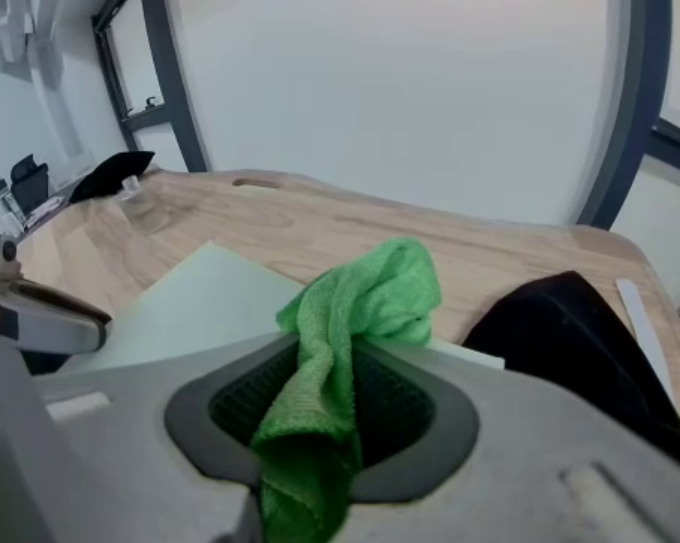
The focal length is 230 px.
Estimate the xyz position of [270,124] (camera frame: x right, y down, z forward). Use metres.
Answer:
(-0.266, -0.549, 0.716)

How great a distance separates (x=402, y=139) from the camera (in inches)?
23.01

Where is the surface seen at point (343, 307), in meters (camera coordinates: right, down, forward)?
(0.002, 0.016, 0.104)

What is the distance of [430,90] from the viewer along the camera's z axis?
45.1cm

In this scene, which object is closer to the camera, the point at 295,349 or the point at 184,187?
the point at 295,349

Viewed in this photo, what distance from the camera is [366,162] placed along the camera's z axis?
688 mm

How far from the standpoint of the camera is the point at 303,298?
0.369ft

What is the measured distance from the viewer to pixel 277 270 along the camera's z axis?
248mm

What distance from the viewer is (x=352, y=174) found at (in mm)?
743

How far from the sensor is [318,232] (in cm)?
28.5

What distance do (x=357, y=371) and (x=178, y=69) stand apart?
4.319 feet

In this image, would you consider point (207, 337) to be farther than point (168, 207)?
No

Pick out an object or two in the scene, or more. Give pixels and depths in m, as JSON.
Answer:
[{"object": "cloth", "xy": [355, 311], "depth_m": 0.107}, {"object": "board", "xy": [196, 293], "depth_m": 0.157}]

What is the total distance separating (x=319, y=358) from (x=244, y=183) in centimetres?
42.4

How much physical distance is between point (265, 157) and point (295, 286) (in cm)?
88.8

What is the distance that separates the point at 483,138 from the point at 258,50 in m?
0.774

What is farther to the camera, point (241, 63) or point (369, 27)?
point (241, 63)

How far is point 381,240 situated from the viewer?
0.268 metres
